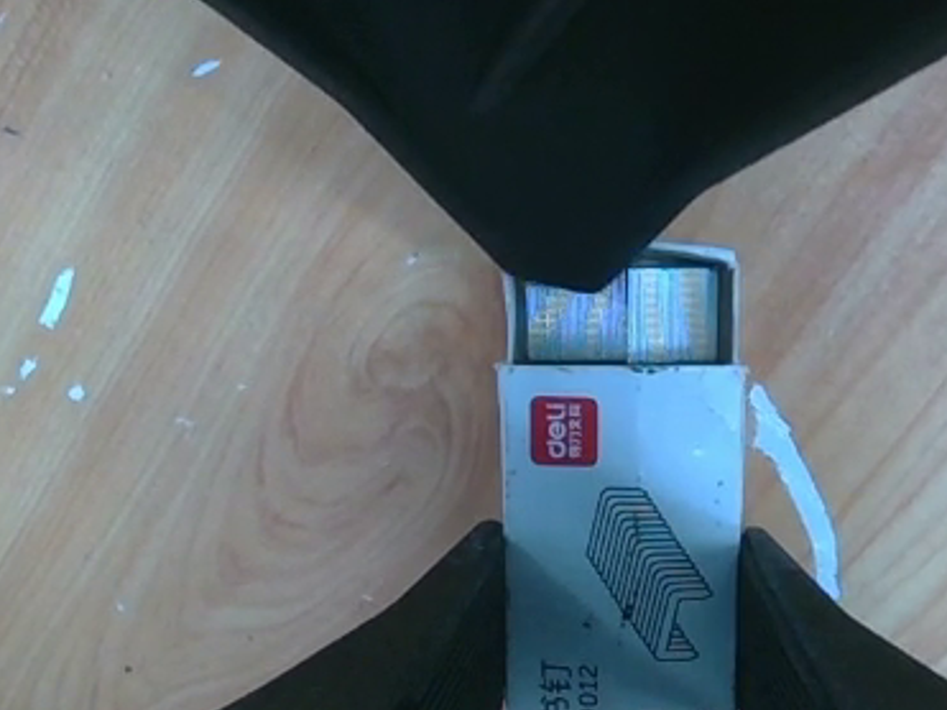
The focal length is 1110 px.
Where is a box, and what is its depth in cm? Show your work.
Position in the image: (626, 379)
Edges: (504, 521), (742, 515)
Size in the image = √((742 - 504)² + (521 - 515)²) = 238 px
Actual size ≈ 2.9 cm
Depth = focal length · actual size / size in the image = 1110 · 2.9 / 238 = 13.5 cm
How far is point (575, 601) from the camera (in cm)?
13.6
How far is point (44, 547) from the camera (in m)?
0.16
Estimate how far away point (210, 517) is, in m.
0.15
